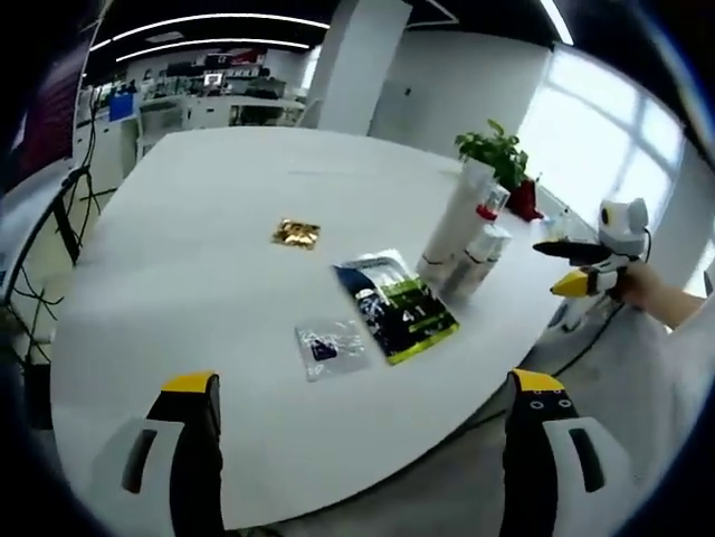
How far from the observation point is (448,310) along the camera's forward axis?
31.5 centimetres

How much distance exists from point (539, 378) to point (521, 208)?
1116mm

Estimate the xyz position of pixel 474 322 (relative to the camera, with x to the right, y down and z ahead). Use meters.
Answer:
(0.162, 0.079, 0.311)

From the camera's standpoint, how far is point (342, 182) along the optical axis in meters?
0.547

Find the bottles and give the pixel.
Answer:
[464,241]

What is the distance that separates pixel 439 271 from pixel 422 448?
0.790 ft

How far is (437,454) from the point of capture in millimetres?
168

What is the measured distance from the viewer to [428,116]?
2603 mm

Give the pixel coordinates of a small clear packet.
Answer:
[331,348]

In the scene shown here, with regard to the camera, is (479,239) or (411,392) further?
(479,239)

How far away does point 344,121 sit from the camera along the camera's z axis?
2.603 m

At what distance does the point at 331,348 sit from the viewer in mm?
226

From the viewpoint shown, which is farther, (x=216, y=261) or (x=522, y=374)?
(x=216, y=261)

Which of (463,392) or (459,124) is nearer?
(463,392)

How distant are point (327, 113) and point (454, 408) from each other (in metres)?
3.047

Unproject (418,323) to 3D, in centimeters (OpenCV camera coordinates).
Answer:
(6.8, 6.8, 27.7)

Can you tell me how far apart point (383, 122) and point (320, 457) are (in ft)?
12.867

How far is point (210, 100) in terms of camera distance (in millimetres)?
1718

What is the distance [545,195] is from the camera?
1.722 meters
